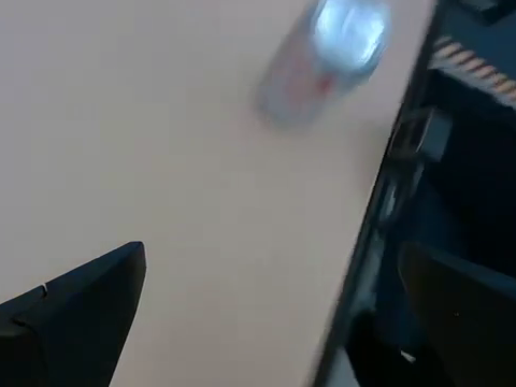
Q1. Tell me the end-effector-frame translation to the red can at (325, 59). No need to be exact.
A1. Right: 0.05 m; up: 0.06 m; forward: 0.18 m

